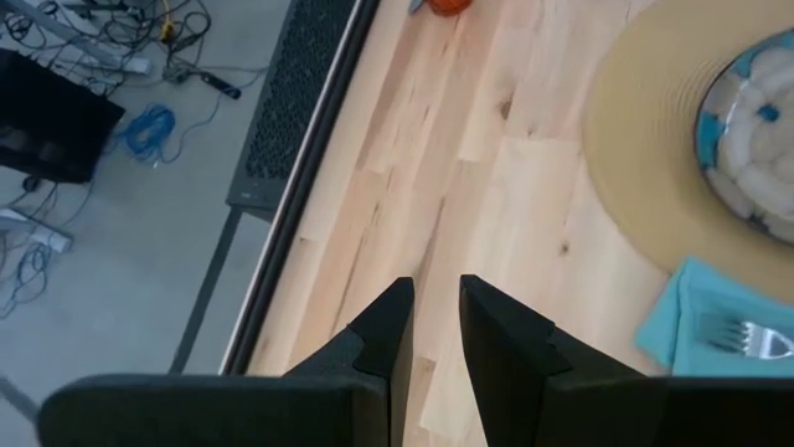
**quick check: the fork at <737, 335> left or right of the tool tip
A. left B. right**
B

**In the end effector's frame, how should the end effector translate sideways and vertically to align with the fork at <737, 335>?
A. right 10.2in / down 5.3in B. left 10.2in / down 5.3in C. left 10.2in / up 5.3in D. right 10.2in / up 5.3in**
A

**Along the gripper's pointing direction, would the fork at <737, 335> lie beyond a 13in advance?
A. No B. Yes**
A

